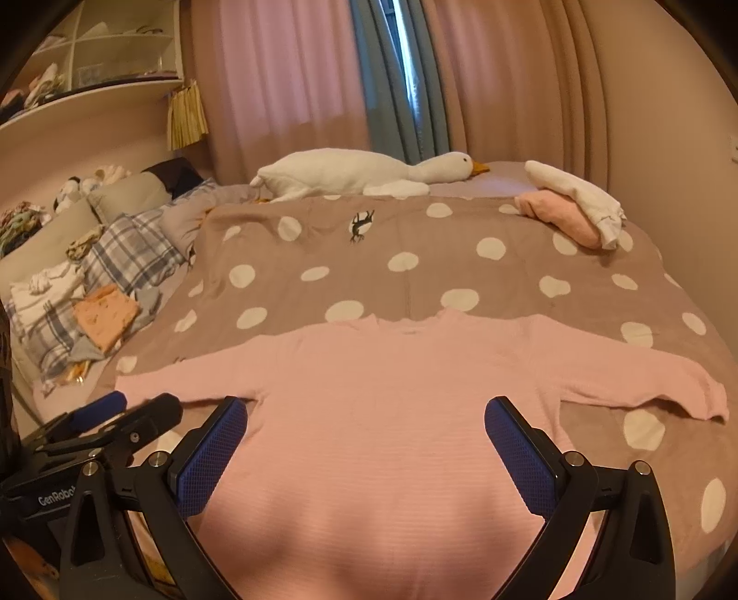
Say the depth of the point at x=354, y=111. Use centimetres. about 117.0 cm
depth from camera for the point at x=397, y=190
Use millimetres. about 793 mm
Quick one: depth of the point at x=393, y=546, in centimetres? about 18.4 cm
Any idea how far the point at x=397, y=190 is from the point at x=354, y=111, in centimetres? about 77.7 cm
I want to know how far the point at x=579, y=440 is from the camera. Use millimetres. about 221 mm
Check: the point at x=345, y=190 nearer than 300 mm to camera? no
